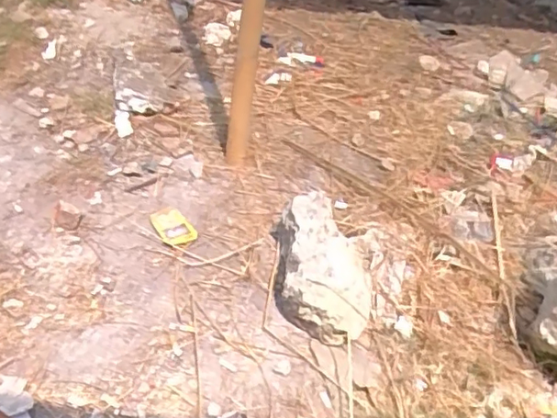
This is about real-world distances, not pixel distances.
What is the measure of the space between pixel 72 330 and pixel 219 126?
633mm

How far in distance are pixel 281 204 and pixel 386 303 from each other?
31.5 cm

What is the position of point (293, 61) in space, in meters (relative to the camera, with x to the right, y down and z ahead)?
(0.041, -0.421, 1.663)

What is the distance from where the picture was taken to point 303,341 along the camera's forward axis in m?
1.042

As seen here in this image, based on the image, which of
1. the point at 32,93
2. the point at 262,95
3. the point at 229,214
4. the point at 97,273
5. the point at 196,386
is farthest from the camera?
the point at 262,95

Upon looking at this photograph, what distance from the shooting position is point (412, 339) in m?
1.056

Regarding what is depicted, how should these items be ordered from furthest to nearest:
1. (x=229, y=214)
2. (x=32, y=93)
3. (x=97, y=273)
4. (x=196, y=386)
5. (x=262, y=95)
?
(x=262, y=95)
(x=32, y=93)
(x=229, y=214)
(x=97, y=273)
(x=196, y=386)

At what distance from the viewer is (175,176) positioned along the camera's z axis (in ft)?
4.158

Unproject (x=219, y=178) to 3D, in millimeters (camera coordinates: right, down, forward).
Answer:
(-131, -67, 1291)

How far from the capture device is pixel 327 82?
1622mm

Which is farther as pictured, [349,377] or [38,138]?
[38,138]

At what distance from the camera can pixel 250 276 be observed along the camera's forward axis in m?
1.123

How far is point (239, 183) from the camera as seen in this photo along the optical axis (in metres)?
1.290

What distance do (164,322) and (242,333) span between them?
14.0cm

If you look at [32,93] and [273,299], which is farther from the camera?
[32,93]

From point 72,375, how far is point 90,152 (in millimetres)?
556

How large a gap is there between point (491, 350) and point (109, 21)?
4.195 feet

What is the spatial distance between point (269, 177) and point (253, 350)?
0.443 meters

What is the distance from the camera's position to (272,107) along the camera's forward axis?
1.515 metres

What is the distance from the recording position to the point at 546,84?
176.8 cm

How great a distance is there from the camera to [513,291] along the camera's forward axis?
46.03 inches

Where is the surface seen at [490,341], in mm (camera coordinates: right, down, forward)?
(389, 243, 1081)
